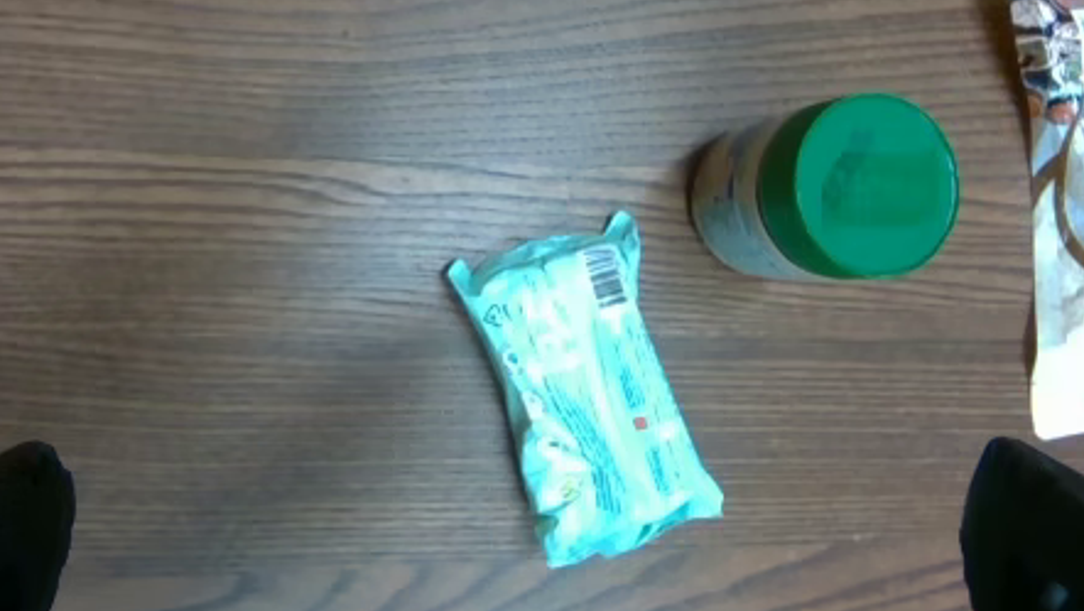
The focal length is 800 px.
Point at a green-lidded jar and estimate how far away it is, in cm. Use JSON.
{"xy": [822, 192], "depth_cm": 26.8}
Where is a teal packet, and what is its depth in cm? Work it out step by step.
Pixel: (616, 477)
Edge pixels: (538, 240), (636, 546)
Span in pixels = √((636 − 538)² + (546 − 240)²) = 321 px
Real span ≈ 12.6 cm
Depth = focal length × real span ÷ span in pixels = 800 × 12.6 ÷ 321 = 31.4 cm
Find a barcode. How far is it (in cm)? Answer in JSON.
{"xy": [599, 256], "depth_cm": 32.0}
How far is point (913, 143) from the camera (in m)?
0.267
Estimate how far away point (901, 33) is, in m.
0.378
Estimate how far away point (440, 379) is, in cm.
32.7
